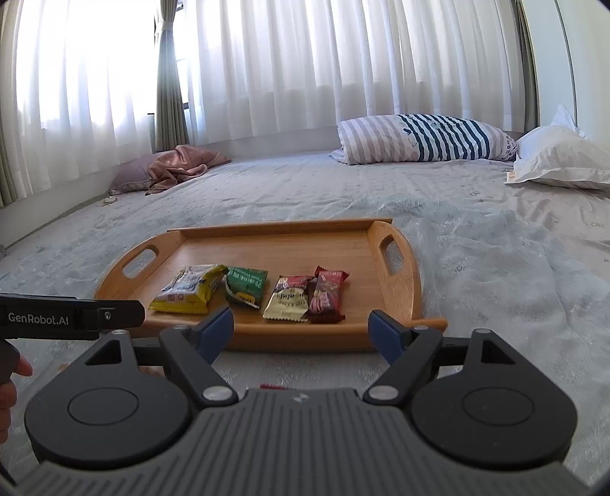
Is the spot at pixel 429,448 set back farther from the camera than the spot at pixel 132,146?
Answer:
no
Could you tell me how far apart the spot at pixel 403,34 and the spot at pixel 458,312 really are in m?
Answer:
1.65
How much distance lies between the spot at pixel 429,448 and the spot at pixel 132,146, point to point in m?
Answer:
1.65
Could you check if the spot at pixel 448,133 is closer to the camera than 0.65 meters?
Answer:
no
